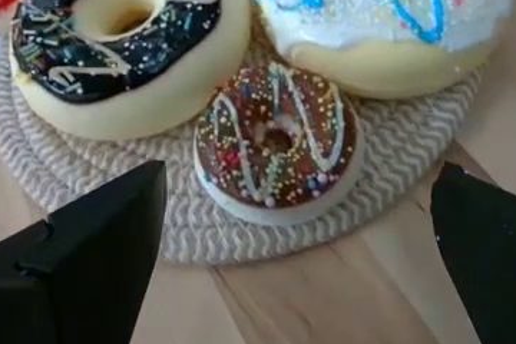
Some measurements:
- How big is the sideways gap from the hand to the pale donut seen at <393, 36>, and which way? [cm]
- 2.4 centimetres right
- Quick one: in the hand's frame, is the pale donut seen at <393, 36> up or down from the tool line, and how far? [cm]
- 3.1 centimetres up
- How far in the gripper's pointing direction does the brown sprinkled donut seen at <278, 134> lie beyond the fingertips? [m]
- 0.021 metres
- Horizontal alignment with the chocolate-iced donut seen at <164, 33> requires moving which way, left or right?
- left
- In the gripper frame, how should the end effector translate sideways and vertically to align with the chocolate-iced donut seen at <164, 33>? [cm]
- 4.0 centimetres left; 2.9 centimetres up
